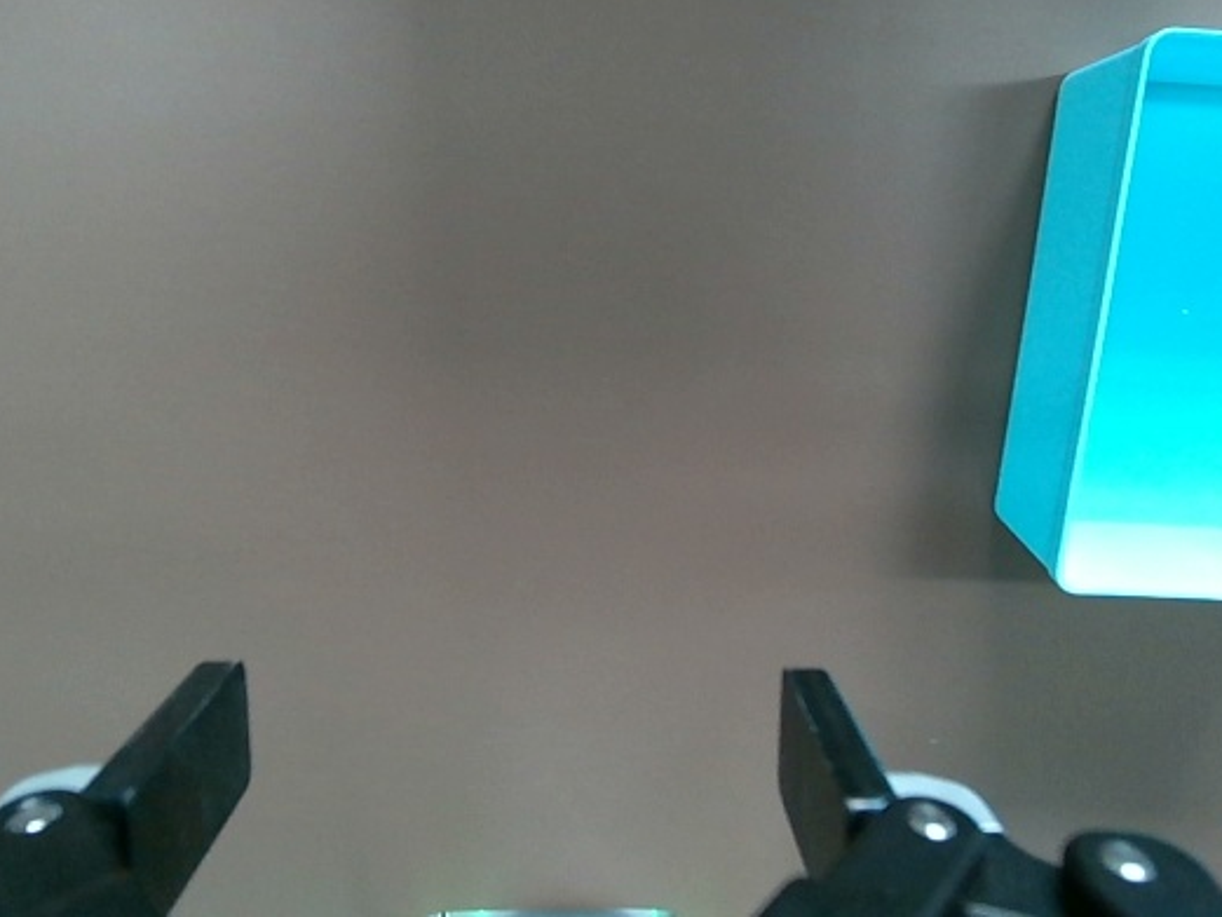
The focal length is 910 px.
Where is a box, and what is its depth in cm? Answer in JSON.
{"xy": [1047, 329], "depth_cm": 57.0}
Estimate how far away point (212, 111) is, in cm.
56.8
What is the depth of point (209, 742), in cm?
13.5
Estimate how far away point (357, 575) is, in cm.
63.0
